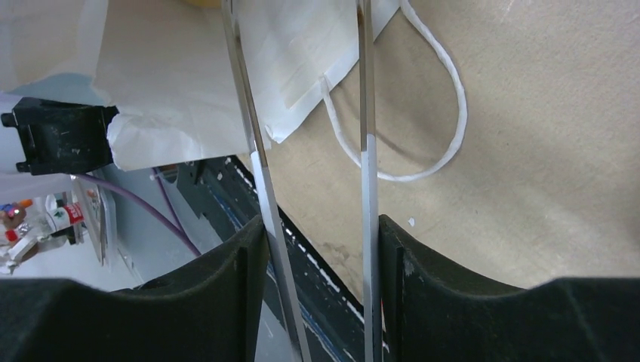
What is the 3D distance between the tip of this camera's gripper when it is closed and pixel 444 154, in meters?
0.090

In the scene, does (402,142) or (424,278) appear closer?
(424,278)

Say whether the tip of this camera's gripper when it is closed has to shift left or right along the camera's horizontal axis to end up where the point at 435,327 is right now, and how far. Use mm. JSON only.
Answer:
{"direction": "right", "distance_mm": 24}

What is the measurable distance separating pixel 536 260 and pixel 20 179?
3.759 ft

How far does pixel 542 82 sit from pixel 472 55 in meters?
0.037

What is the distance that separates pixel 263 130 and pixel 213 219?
16.9cm

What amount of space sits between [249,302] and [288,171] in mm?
201

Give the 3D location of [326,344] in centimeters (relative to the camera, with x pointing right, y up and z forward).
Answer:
(0.0, -15.3, 31.3)

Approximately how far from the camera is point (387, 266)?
115 mm

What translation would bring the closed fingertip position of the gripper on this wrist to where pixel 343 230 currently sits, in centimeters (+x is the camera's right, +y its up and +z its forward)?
(1.5, -2.1, 11.8)

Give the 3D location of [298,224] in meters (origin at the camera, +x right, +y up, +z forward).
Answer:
(-0.026, -0.037, 0.306)

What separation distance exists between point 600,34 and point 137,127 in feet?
0.801

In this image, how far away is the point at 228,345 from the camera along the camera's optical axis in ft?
0.267

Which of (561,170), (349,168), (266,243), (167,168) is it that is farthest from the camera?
(167,168)

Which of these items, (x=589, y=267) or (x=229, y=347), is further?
(x=589, y=267)

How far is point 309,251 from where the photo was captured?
306mm

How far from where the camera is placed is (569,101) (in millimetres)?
146

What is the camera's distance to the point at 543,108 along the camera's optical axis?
154mm

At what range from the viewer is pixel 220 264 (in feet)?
0.285

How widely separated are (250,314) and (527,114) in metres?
0.155

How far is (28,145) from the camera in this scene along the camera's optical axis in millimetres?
309

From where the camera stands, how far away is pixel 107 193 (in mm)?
650

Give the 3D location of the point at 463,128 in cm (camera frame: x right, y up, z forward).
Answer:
(7.7, 3.2, 18.2)

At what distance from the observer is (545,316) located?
38 mm

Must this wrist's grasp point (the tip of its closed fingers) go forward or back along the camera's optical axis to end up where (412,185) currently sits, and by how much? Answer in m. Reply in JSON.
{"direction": "forward", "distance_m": 0.064}

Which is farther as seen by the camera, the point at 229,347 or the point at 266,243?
the point at 266,243

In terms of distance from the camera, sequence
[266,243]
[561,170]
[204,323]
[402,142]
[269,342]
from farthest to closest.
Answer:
[269,342], [402,142], [561,170], [266,243], [204,323]
